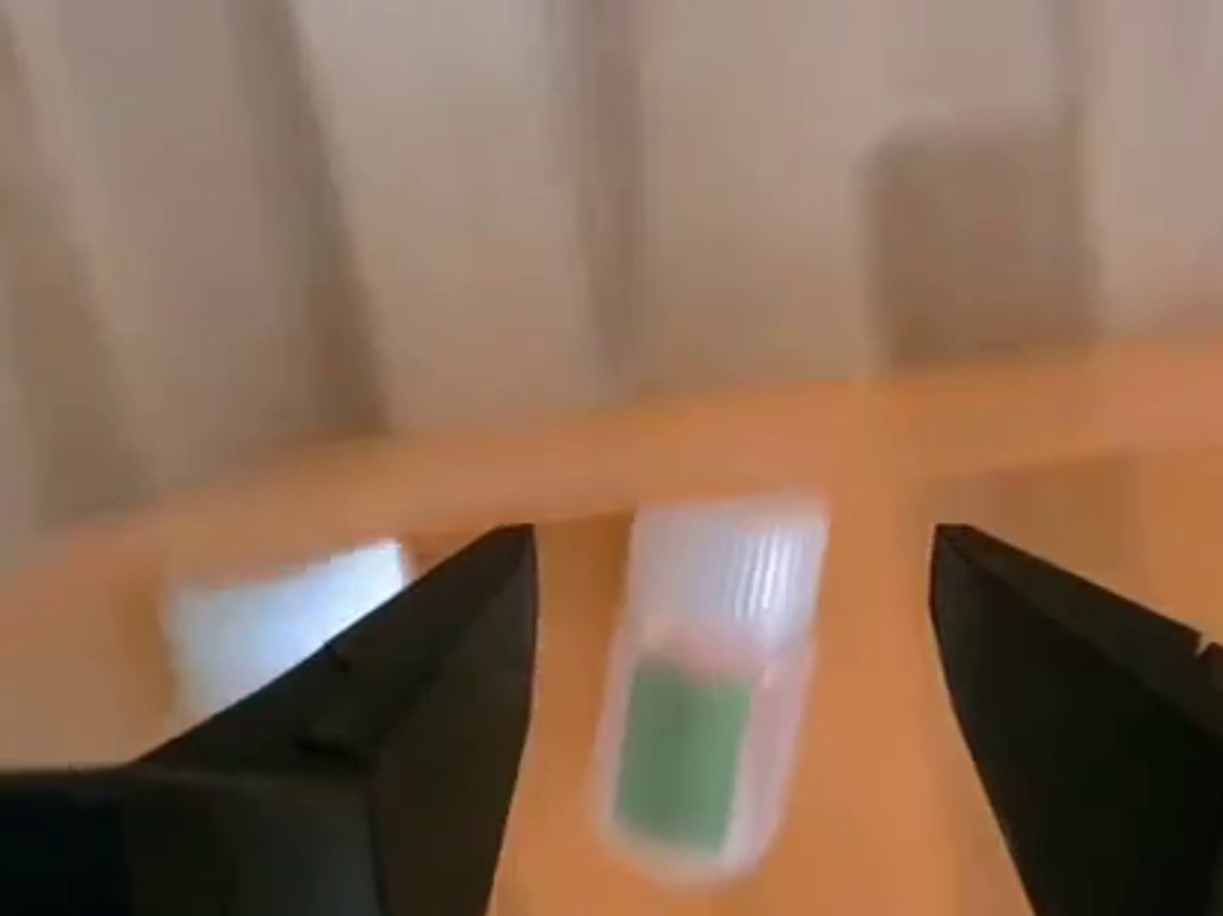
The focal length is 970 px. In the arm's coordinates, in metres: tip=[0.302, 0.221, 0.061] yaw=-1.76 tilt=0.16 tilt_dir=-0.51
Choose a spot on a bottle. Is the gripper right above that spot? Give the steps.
Bottle: pixel (742, 596)
Going straight down, the gripper lands at: (699, 423)
Offset right in the image ≈ 0.006 m
Offset up in the image ≈ -0.024 m
Image right, in the arm's axes = (cos(yaw), sin(yaw)) = (cos(-1.76), sin(-1.76)) = (-0.188, -0.982)
Image up, in the arm's axes = (-sin(yaw), cos(yaw)) = (0.982, -0.188)
Move = offset right × image right + offset up × image up = 0.006 × (-0.188, -0.982) + (-0.024) × (0.982, -0.188) = (-0.025, -0.001) m
New position = tip + move = (0.302, 0.221) + (-0.025, -0.001) = (0.277, 0.220) m
Distance to move = √((-0.025)² + (-0.001)²) = 0.025 m
Lined up (within 0.02 m)? 0.025 ≥ 0.02, so no
